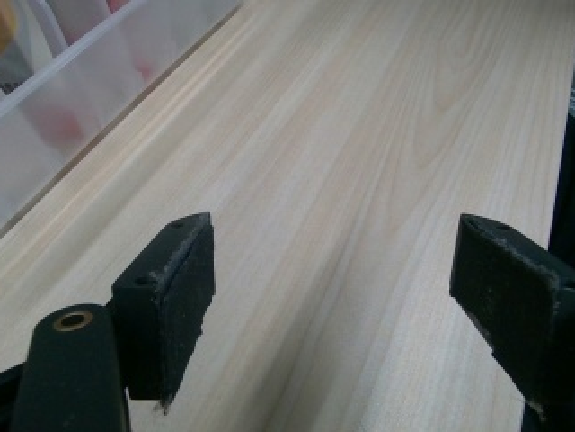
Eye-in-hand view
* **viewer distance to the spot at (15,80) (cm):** 14
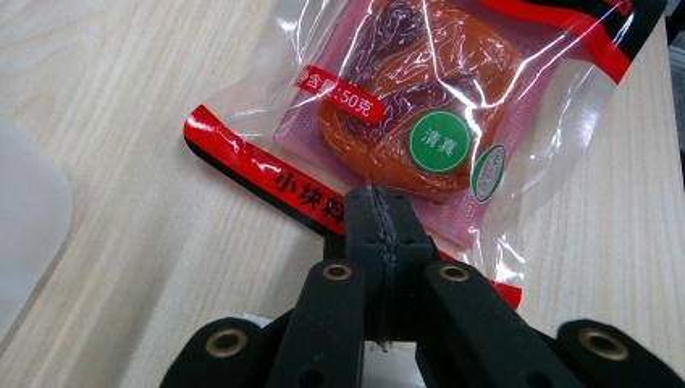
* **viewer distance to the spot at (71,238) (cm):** 10
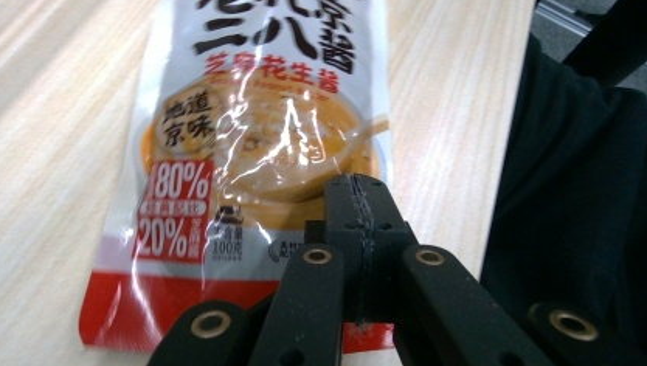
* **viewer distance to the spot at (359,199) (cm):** 9
